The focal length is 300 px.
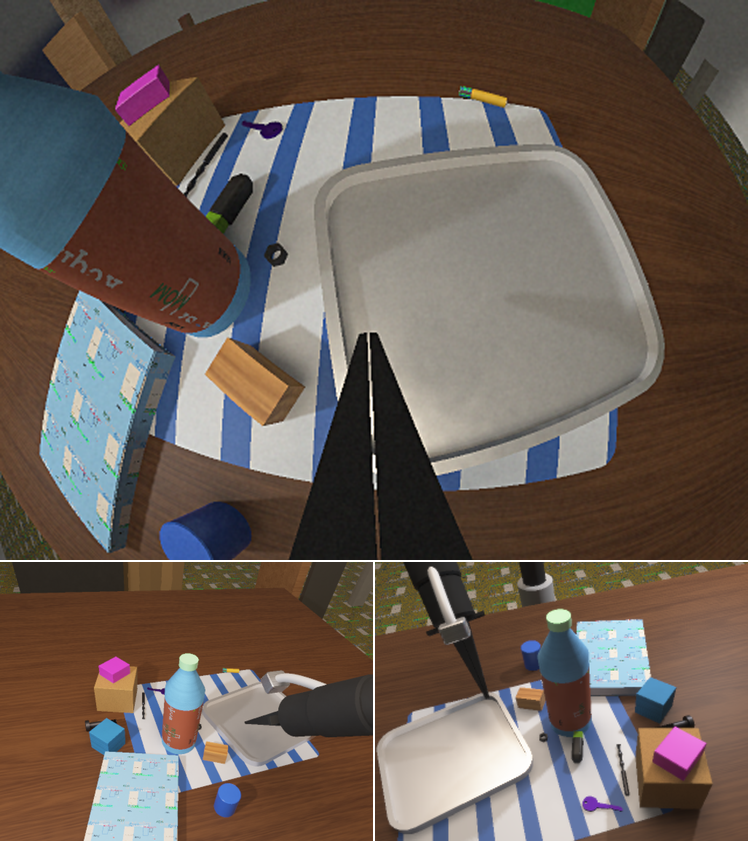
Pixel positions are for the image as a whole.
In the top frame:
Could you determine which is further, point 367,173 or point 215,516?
point 367,173

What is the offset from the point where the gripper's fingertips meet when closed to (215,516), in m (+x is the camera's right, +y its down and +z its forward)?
(-0.086, 0.111, 0.007)

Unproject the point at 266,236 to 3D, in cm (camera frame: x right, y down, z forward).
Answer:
(-7.3, -2.9, 19.2)

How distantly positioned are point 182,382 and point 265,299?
0.274ft

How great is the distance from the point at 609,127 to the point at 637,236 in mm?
141

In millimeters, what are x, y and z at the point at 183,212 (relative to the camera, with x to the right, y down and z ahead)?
(-87, -31, 114)

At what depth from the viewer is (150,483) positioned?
0.133 m

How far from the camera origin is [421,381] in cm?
14.8

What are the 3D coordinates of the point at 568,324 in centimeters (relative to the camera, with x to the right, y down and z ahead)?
(11.6, 2.7, 15.0)

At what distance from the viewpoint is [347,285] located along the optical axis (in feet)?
0.560

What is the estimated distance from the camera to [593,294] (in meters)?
0.154

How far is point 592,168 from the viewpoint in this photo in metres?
0.194

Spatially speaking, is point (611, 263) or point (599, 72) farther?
point (599, 72)

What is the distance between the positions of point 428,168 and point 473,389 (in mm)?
145

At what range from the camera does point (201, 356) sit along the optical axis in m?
0.165

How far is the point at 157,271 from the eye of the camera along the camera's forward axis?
102 millimetres

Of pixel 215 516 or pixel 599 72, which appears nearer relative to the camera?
pixel 215 516

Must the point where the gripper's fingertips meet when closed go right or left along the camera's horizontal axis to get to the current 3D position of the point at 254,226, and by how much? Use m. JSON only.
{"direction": "left", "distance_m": 0.084}

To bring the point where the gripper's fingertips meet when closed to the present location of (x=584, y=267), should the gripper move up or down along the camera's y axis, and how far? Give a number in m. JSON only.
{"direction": "up", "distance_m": 0.028}

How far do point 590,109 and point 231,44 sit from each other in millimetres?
542

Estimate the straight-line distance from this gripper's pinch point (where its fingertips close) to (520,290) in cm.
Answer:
10.7

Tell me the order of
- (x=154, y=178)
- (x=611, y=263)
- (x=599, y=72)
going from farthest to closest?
(x=599, y=72) → (x=611, y=263) → (x=154, y=178)

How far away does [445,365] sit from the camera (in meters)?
0.150

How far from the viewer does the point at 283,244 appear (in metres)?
0.188

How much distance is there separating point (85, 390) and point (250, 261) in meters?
0.177

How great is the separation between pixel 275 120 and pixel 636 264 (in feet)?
1.049

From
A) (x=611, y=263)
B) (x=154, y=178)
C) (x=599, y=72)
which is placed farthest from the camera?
(x=599, y=72)
